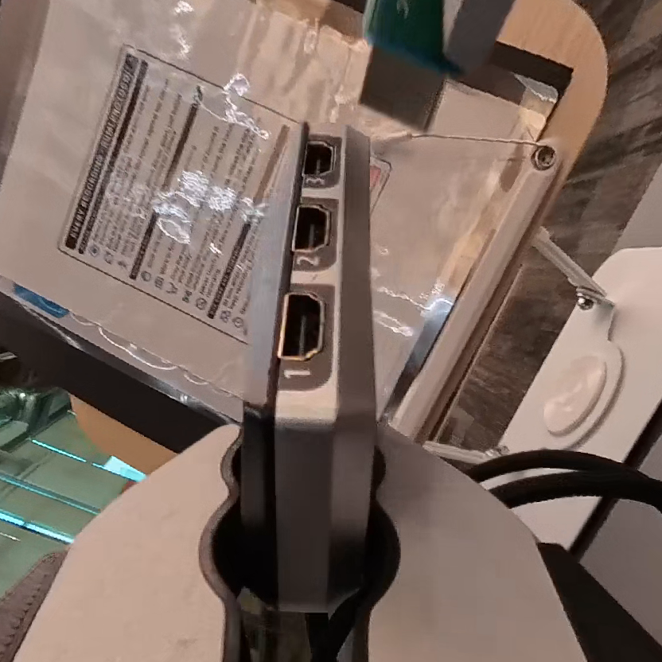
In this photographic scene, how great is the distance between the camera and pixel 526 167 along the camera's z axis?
1.167 feet

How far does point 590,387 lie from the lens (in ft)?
1.48

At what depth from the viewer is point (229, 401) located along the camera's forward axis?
1.333 ft

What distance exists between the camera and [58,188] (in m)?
0.43

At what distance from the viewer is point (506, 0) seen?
9.9cm

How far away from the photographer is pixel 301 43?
15.93 inches

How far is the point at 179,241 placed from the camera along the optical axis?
41.6 cm

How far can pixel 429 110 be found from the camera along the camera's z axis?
0.12 m

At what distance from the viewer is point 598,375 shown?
17.69 inches
